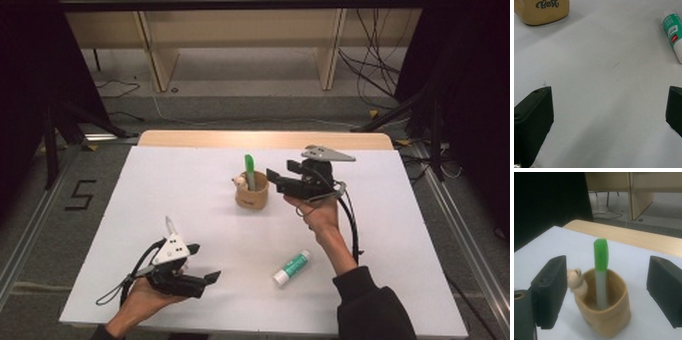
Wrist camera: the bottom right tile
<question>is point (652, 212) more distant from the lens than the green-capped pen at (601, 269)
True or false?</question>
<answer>true</answer>
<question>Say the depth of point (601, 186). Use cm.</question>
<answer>It's 162.1 centimetres away.</answer>
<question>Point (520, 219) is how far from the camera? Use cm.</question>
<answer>Roughly 85.4 centimetres.</answer>
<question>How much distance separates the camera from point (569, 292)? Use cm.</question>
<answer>Somewhere near 30.8 centimetres.</answer>
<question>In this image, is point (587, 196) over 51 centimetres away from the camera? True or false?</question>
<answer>true</answer>
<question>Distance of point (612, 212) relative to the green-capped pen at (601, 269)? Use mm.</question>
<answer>About 1828 millimetres, straight-line.</answer>
